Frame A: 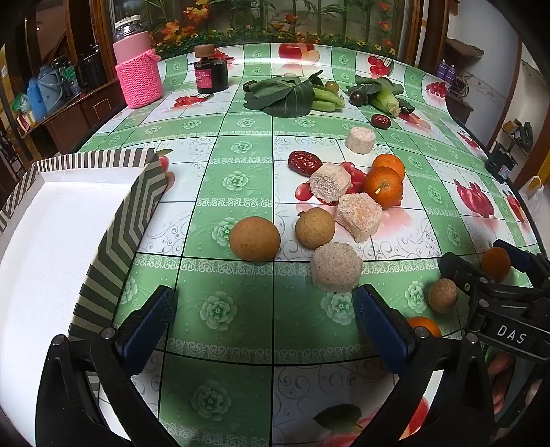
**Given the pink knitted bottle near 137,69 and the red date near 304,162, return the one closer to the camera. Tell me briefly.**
The red date, by the look of it.

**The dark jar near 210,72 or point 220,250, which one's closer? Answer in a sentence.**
It looks like point 220,250 is nearer.

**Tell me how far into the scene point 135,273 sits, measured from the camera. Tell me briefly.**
Maybe 11.8 centimetres.

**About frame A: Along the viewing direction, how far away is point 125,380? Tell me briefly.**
About 4.0 centimetres from the camera.

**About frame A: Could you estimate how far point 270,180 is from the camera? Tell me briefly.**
About 16.4 centimetres from the camera.

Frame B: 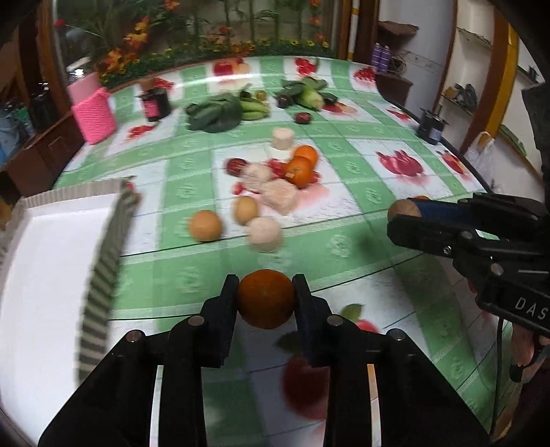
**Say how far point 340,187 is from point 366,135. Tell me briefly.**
Approximately 16.1 centimetres.

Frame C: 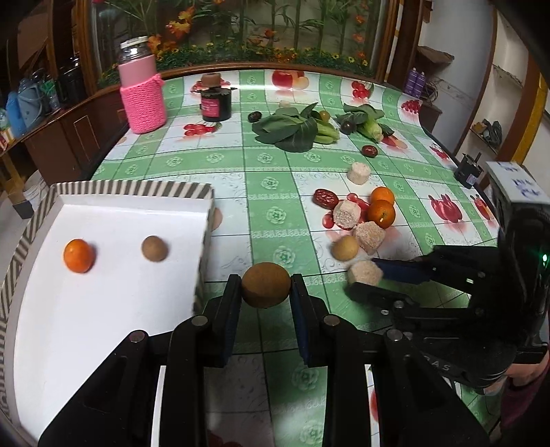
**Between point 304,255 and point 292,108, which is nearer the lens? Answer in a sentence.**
Point 304,255 sits closer.

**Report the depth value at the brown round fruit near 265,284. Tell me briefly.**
Maybe 10.5 centimetres.

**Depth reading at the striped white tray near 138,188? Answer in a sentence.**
The depth is 18.3 centimetres.

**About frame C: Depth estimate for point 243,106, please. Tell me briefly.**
Roughly 40.0 centimetres.

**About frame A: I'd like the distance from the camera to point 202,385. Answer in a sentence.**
Point 202,385 sits about 8.0 centimetres away.

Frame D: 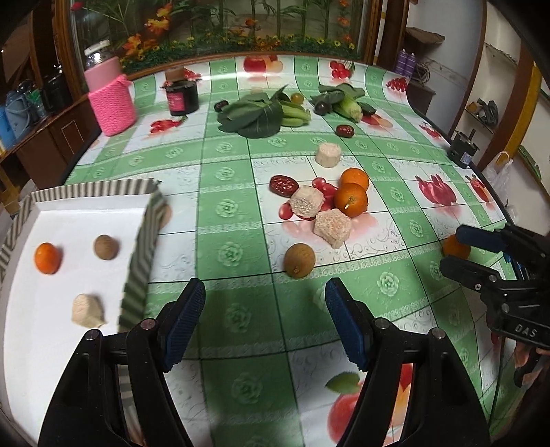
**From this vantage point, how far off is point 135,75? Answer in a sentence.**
Its depth is about 72.5 centimetres.

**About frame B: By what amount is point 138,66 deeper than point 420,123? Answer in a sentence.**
It's 43.6 centimetres deeper.

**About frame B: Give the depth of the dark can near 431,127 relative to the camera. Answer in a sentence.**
It's about 29.1 centimetres away.

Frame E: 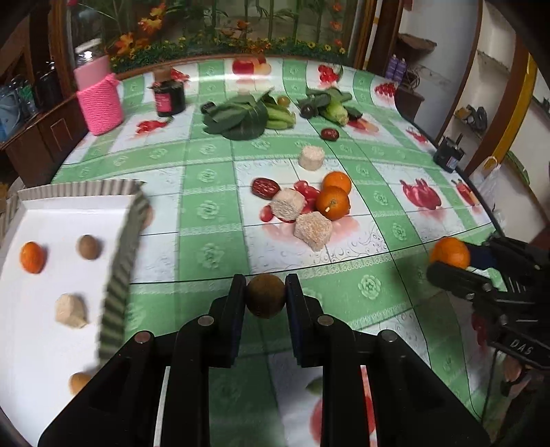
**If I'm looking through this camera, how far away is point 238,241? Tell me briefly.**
17.4 centimetres.

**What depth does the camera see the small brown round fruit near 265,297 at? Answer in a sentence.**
It's about 10.3 centimetres away.

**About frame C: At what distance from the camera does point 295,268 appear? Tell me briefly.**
Looks like 17.9 centimetres.

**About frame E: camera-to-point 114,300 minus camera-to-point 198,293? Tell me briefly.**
About -3.7 centimetres.

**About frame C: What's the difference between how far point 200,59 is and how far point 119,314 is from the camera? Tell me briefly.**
Roughly 71.0 centimetres.

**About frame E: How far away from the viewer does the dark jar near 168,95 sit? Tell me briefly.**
Estimated at 27.7 centimetres.

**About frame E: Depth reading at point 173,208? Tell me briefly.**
18.9 centimetres, roughly.

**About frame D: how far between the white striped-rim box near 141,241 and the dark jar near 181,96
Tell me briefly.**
About 27.8 centimetres, straight-line.

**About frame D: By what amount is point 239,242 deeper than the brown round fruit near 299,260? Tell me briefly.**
Roughly 2.5 centimetres.

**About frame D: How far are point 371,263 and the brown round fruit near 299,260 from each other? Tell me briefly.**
About 6.8 centimetres.

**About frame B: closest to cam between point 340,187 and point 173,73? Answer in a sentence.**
Point 340,187 is closer to the camera.

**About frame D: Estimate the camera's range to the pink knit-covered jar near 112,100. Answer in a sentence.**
I'd estimate 24.0 centimetres.

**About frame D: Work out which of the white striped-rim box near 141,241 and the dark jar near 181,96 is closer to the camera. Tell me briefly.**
The white striped-rim box, it seems.

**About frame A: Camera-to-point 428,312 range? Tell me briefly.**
Roughly 9.8 centimetres.

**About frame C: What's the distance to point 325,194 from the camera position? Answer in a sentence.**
It's 21.5 centimetres away.

